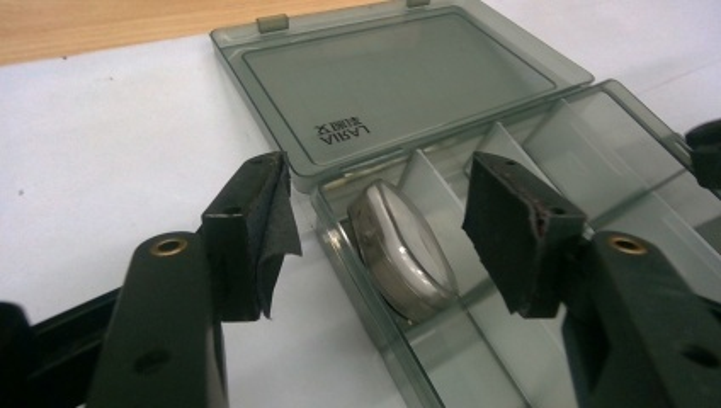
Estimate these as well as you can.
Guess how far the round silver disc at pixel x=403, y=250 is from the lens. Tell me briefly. About 13.2 cm.
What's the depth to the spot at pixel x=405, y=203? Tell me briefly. Close to 15.4 cm.
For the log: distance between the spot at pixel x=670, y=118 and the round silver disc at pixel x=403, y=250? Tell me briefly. Straight line: 27.8 cm.
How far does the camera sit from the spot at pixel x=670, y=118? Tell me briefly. The depth is 27.9 cm.
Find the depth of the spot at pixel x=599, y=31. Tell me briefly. Estimated at 32.6 cm.
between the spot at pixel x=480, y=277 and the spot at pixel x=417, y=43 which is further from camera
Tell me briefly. The spot at pixel x=417, y=43 is further away.
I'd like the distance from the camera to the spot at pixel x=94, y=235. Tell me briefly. 16.1 cm from the camera.
